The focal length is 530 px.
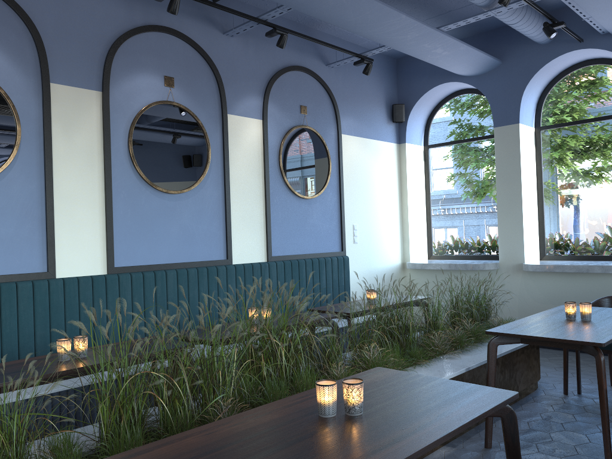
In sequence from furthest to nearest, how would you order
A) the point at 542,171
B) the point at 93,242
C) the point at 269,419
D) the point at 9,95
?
1. the point at 542,171
2. the point at 93,242
3. the point at 9,95
4. the point at 269,419

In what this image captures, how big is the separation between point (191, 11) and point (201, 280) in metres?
2.60

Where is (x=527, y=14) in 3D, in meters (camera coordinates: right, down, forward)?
(2.28, -2.22, 5.45)

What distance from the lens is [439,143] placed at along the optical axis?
7671mm

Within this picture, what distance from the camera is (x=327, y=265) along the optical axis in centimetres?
629

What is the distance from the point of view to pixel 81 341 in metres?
3.05

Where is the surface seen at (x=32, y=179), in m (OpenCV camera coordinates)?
(-2.08, -0.38, 4.03)

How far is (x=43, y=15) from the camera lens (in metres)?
4.13

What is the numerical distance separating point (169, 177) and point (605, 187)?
194 inches

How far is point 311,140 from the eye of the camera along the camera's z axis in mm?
6253

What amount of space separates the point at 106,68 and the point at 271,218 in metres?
2.22

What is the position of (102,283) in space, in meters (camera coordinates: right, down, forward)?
(-1.66, 0.44, 4.31)

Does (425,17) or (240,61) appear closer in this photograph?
(240,61)

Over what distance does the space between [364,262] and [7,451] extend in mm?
5255

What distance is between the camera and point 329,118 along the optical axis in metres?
6.51

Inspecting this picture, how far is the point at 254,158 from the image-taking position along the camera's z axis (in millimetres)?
5630

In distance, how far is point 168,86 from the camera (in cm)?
490

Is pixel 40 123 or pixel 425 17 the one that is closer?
pixel 40 123

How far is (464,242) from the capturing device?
7.44 meters

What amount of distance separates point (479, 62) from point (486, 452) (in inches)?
181

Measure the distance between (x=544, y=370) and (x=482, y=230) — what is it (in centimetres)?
243

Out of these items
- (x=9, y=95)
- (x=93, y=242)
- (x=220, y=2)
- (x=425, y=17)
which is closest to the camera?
(x=9, y=95)

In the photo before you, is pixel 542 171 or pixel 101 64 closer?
pixel 101 64
